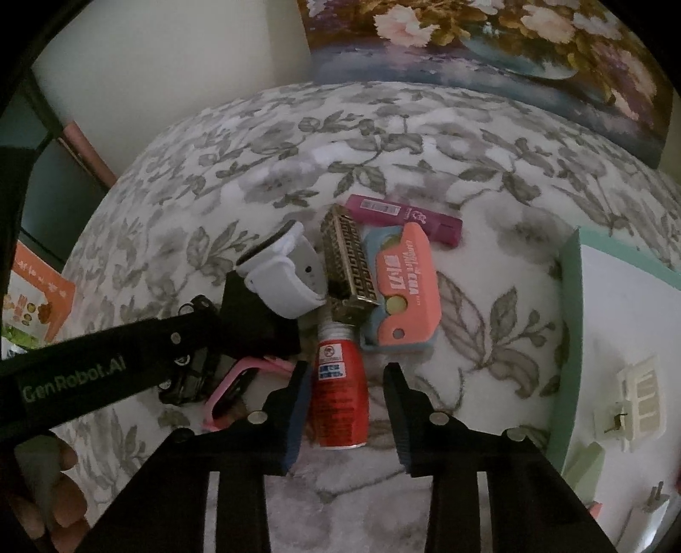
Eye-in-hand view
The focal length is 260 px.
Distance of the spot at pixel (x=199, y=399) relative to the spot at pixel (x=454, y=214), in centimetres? It comes to 20.7 centimetres.
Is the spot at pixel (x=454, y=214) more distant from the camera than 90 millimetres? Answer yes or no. Yes
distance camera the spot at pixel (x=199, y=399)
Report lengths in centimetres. Estimated at 13.8 centimetres.
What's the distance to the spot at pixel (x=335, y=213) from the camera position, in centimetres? The camera is 15.6 centimetres from the spot at pixel (x=335, y=213).
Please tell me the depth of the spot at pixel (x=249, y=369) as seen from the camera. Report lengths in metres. The camera is 0.135 metres from the spot at pixel (x=249, y=369).
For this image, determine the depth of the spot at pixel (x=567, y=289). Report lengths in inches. Estimated at 4.6 inches.
